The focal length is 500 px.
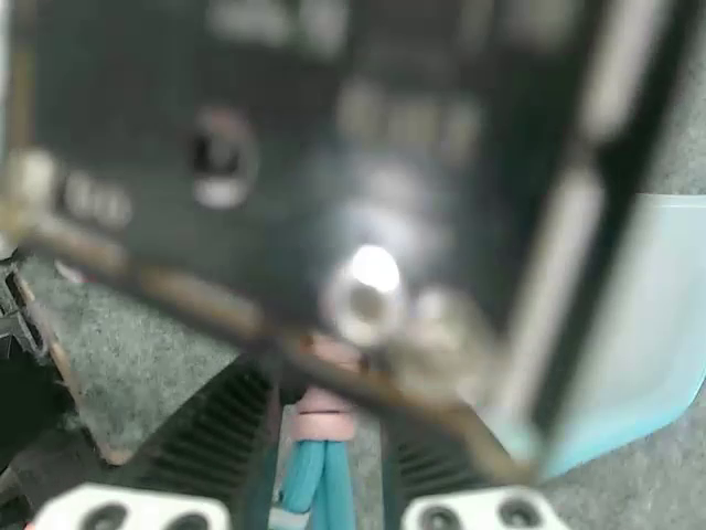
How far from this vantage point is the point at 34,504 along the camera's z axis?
9.56 inches

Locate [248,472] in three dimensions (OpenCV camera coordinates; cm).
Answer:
(-2.0, 3.6, 8.6)

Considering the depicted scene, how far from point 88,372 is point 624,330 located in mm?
276

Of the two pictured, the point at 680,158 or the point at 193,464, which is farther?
the point at 680,158

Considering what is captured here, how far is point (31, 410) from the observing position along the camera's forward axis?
0.747 ft

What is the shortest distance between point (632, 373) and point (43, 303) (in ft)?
0.993

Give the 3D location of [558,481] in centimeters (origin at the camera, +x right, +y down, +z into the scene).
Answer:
(11.0, 12.2, 28.2)

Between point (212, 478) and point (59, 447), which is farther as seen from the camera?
point (59, 447)

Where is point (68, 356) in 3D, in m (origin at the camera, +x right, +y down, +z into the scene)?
(-0.143, 0.044, 0.242)

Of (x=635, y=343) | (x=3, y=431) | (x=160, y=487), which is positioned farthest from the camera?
(x=635, y=343)

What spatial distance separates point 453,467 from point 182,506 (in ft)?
0.147

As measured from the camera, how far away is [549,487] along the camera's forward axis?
281 mm

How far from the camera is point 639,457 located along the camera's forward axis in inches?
11.32

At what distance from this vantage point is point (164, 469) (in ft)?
0.271

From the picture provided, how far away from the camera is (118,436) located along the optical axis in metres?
0.248

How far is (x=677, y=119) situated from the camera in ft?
0.906

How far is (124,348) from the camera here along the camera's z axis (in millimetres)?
246

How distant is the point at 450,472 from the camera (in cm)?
8.7

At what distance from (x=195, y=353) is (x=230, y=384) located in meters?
0.154

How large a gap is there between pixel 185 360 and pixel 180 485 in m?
0.181

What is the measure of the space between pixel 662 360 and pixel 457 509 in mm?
248

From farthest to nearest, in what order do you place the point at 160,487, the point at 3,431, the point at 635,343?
the point at 635,343 → the point at 3,431 → the point at 160,487

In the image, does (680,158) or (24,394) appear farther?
(680,158)
